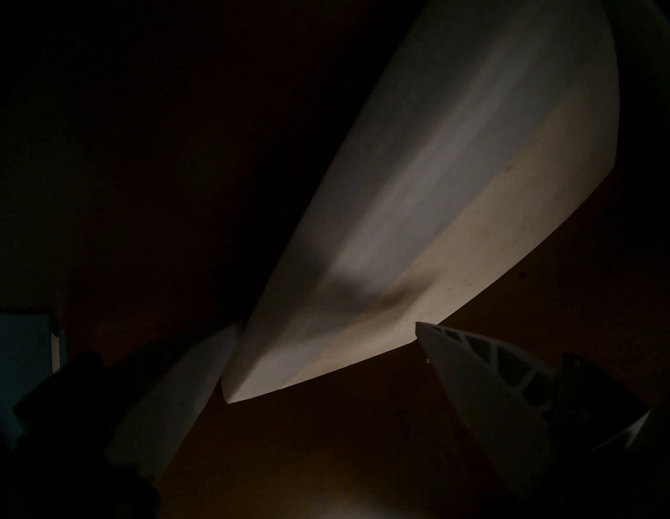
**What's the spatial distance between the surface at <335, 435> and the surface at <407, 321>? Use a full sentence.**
A string stretched from the surface at <335, 435> to the surface at <407, 321> would measure 10.0 centimeters.

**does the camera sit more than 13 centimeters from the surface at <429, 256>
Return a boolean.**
false

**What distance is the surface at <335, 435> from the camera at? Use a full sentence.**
The surface at <335, 435> is at a depth of 17.5 centimeters.

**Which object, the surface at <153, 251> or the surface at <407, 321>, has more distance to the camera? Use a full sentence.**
In this photo, of the surface at <153, 251> and the surface at <407, 321>, the more distant one is the surface at <407, 321>.

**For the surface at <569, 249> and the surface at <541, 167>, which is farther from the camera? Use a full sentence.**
Of the surface at <569, 249> and the surface at <541, 167>, the more remote from the camera is the surface at <569, 249>.

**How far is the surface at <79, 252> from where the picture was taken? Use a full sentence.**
The camera depth at the surface at <79, 252> is 7.9 centimeters.

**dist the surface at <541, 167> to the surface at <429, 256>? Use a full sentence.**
Between the surface at <541, 167> and the surface at <429, 256>, the distance is 5.0 centimeters.

